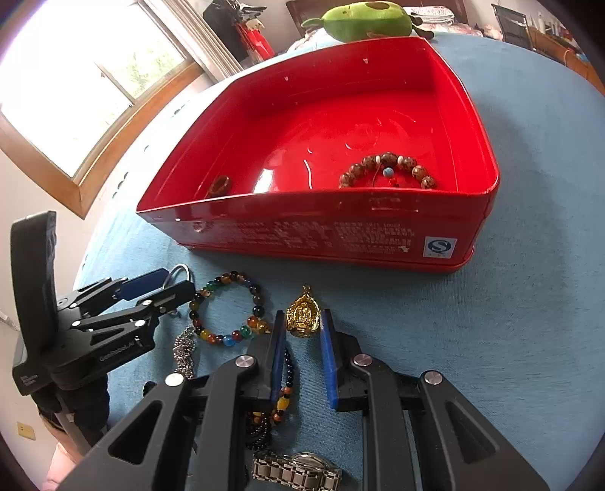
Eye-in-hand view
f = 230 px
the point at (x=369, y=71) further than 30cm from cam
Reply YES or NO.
NO
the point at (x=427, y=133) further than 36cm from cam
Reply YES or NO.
NO
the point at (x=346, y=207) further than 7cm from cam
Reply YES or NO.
YES
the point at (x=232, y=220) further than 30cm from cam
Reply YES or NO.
NO
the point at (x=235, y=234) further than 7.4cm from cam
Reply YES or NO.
YES
